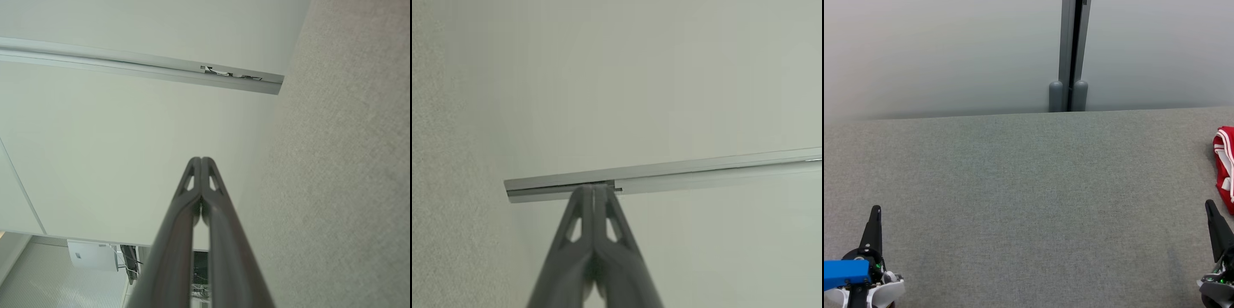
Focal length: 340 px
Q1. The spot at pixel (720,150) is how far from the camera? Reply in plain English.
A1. I'd say 73.2 cm.

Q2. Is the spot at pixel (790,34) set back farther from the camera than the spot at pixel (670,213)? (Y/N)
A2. N.

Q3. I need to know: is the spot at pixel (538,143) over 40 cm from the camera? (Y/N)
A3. Y.

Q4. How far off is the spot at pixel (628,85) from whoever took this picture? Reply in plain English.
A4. Maybe 68.0 cm.

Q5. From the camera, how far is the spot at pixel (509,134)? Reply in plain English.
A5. 71.2 cm, roughly.

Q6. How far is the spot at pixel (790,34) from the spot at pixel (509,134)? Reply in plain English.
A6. 57.2 cm or so.

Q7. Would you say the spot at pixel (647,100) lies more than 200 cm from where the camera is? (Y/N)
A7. N.

